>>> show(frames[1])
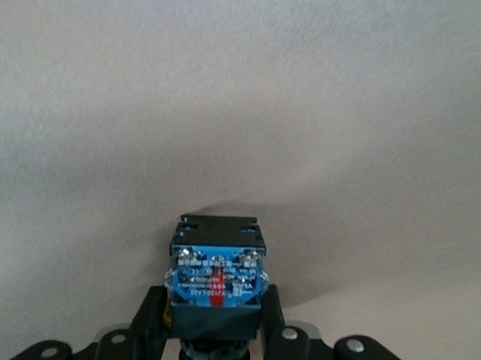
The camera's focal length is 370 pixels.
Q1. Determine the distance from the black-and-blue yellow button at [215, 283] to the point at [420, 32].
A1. Approximately 12.2 centimeters.

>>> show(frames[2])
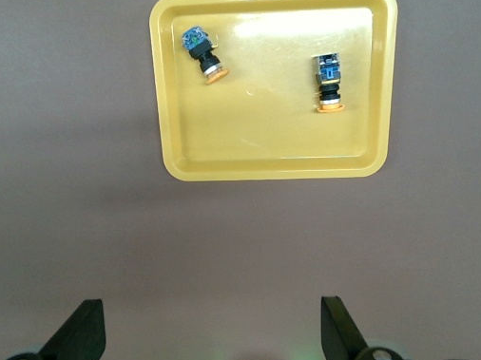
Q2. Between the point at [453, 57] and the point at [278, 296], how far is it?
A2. About 46.4 centimeters.

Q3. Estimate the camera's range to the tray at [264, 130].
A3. I'd say 56.1 centimeters.

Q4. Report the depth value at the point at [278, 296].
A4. The point at [278, 296] sits about 65.0 centimeters away.

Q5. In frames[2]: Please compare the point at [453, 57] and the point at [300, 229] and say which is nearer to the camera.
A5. The point at [453, 57], it seems.

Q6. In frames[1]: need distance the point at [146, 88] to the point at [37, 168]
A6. 5.5 centimeters

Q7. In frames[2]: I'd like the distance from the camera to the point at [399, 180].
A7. Roughly 57.3 centimeters from the viewpoint.

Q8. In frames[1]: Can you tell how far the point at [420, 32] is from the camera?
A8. Somewhere near 13.8 centimeters.

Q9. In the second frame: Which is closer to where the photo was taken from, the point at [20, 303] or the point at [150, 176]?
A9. Looks like the point at [150, 176].

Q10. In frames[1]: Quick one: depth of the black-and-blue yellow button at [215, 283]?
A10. About 13.2 centimeters.

